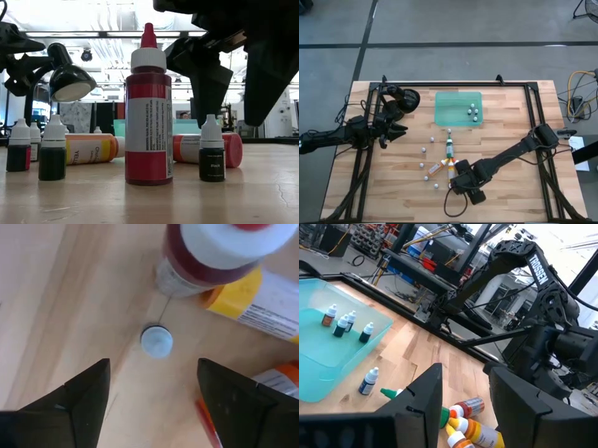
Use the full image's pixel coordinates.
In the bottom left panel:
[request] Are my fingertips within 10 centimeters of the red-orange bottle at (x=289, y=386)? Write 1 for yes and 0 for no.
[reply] 1
